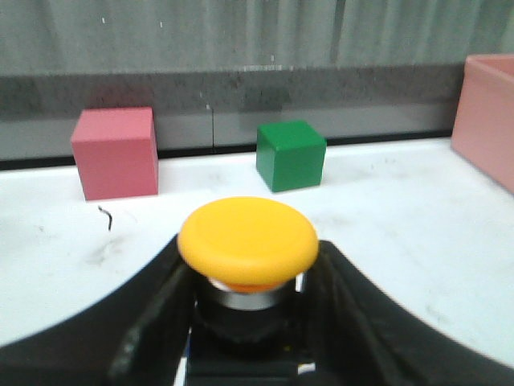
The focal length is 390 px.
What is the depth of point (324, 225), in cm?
32.1
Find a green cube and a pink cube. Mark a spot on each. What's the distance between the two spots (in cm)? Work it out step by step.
Green cube: pixel (291, 148), depth ~ 33.4 cm
Pink cube: pixel (113, 140), depth ~ 30.9 cm
Difference across the image ~ 14.2 cm
Depth difference = 33.4 - 30.9 = 2.5 cm
Straight-line distance = sqrt(difference across the image**2 + depth difference**2) = sqrt(14.2**2 + 2.5**2) = 14.4 cm
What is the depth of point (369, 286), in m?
0.089
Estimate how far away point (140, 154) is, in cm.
32.0
